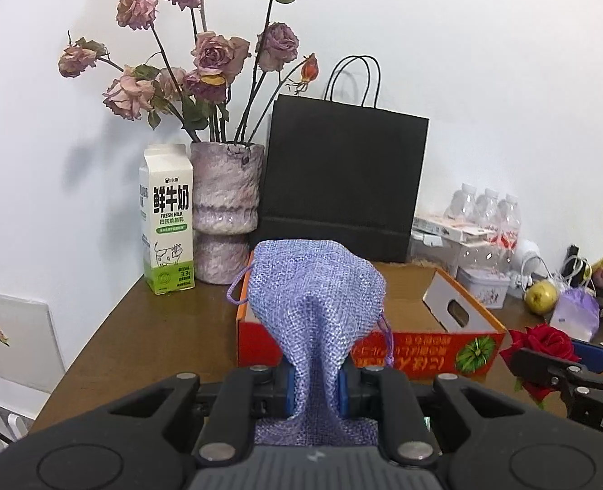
Operator: So how far away from us is the point at (263, 397) in this picture in centimeters? Number only.
Robot: 9
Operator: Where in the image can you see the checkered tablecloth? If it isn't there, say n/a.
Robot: n/a
Operator: I'd like the distance from the camera to the point at (210, 174). Report lengths in centimeters. Number only.
Robot: 51
Operator: Can the camera see the orange cardboard box right now? (yes/no)
Robot: Yes
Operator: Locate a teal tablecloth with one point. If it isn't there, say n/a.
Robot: n/a
